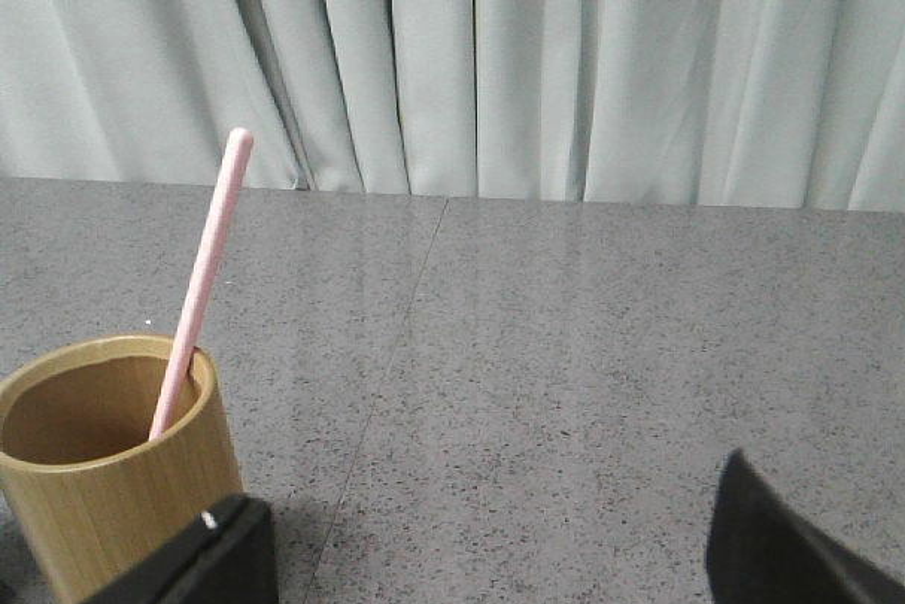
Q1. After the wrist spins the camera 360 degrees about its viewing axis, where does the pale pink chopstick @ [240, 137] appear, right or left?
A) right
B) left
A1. B

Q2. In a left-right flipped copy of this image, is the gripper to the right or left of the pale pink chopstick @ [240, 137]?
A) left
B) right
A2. A

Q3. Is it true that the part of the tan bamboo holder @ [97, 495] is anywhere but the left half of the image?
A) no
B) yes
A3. A

